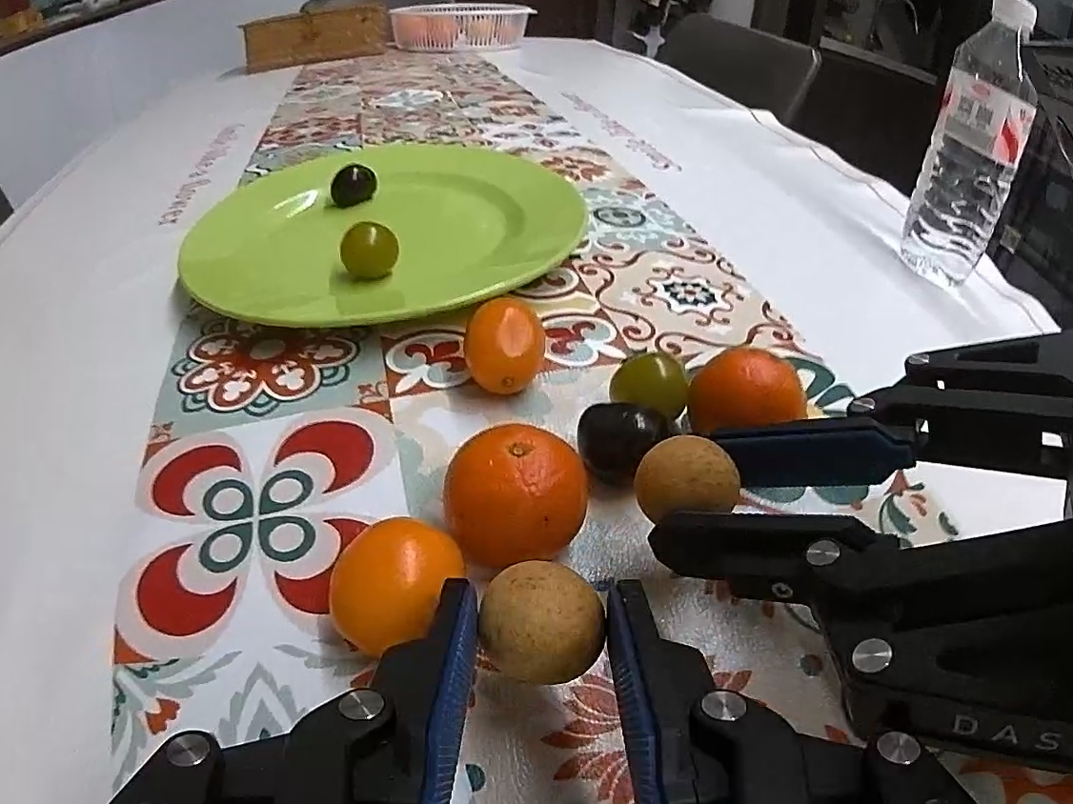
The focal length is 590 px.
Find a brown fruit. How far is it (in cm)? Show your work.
Position in the image: (541, 622)
Edges: (542, 560), (542, 685)
Apparent size = 685 − 560 = 125 px
Real size ≈ 2.7 cm
Depth = focal length × real size ÷ apparent size = 590 × 2.7 ÷ 125 = 12.7 cm
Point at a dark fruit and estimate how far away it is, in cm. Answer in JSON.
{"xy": [354, 184], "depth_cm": 31.2}
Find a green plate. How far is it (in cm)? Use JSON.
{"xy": [454, 249], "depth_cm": 28.6}
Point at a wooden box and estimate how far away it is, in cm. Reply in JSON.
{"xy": [315, 36], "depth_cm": 76.8}
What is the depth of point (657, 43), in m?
1.792
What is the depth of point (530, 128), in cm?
47.1
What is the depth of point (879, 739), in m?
0.067
